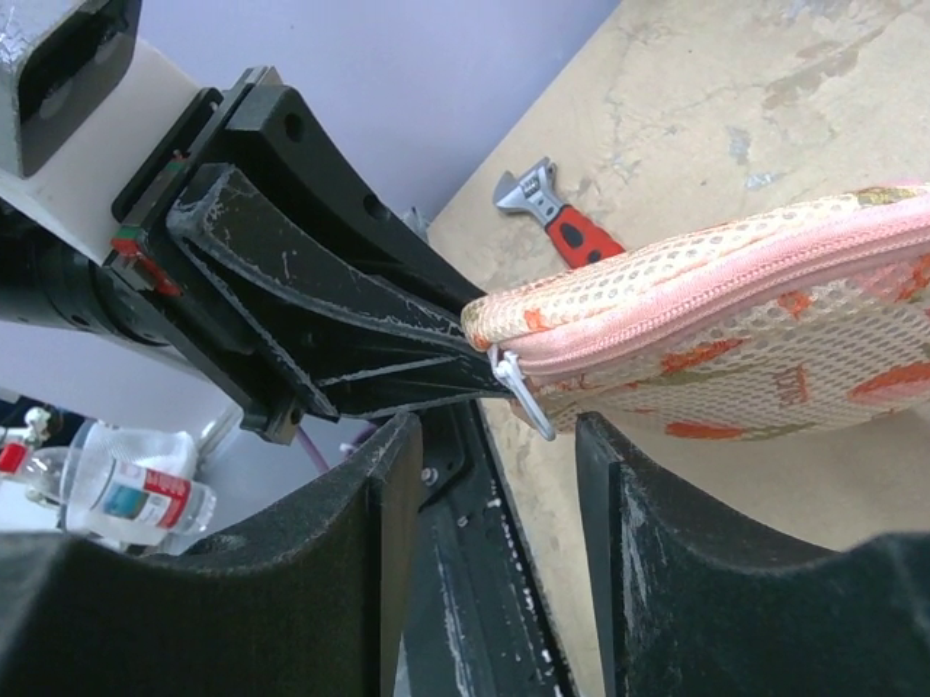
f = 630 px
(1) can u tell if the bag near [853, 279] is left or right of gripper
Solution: right
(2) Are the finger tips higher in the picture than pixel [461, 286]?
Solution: no
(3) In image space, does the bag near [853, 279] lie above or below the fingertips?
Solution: above
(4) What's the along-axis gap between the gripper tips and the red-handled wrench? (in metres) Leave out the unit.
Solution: 0.376
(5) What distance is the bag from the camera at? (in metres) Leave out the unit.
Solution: 0.106
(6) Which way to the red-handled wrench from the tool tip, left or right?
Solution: right
